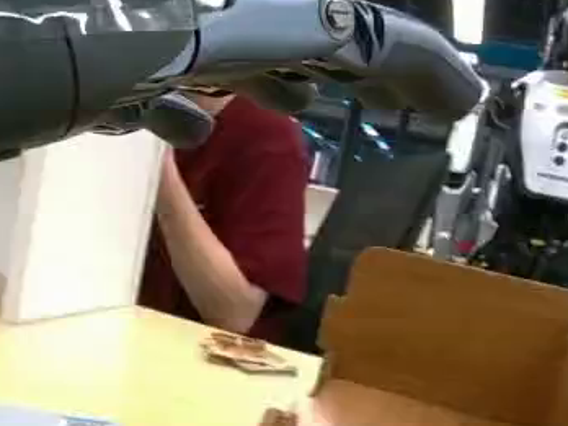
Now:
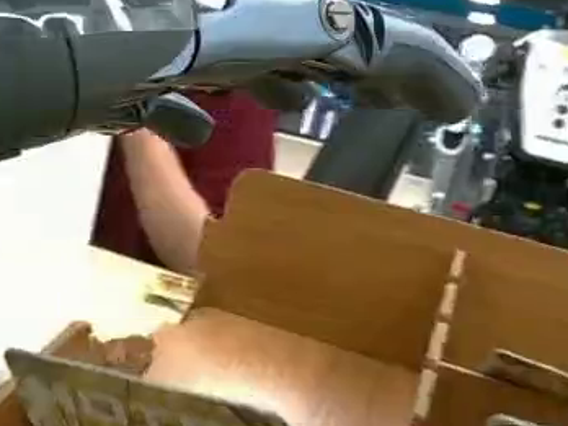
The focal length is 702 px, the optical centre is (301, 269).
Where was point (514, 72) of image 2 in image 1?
[512, 112]
